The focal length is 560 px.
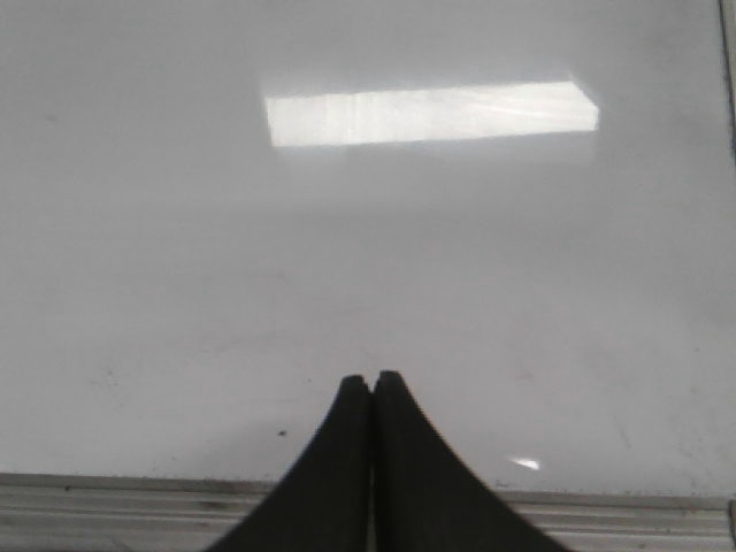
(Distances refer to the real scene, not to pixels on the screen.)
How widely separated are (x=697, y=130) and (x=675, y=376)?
0.221 ft

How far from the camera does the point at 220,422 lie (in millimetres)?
154

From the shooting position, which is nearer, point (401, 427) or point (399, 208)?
point (401, 427)

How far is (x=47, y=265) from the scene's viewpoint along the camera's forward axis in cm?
16.2

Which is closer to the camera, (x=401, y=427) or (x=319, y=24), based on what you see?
(x=401, y=427)

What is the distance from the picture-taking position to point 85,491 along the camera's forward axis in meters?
0.154

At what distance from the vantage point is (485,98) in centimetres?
16.2

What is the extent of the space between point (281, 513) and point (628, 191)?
5.07 inches

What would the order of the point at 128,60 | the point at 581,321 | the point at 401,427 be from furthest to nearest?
the point at 128,60
the point at 581,321
the point at 401,427

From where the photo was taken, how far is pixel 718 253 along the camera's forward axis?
15.1 cm

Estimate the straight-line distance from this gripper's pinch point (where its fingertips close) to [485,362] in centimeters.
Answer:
4.5

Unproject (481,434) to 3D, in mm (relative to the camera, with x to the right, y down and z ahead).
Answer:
(29, 45, 148)

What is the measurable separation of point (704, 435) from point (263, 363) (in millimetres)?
116

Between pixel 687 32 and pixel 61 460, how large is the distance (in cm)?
21.1

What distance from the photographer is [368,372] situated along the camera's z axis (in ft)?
0.502

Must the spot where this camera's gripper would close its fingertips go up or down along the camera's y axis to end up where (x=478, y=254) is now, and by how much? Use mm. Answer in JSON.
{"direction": "up", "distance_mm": 34}

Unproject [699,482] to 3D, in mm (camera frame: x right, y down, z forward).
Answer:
(83, 55, 144)

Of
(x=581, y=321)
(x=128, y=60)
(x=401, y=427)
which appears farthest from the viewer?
(x=128, y=60)

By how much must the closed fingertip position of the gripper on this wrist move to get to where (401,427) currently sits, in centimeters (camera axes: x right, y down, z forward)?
(0.4, -0.6, -2.7)

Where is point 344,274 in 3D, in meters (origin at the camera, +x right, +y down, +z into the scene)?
(-0.008, 0.003, 0.157)

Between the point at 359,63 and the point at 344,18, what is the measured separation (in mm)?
15

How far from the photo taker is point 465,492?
7.3 centimetres

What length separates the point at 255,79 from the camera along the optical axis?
0.550 ft

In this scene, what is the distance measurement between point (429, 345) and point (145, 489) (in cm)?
8.6

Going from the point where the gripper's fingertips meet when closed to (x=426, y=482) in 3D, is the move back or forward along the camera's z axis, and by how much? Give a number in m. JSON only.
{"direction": "back", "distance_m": 0.042}

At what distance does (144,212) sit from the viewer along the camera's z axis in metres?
0.163
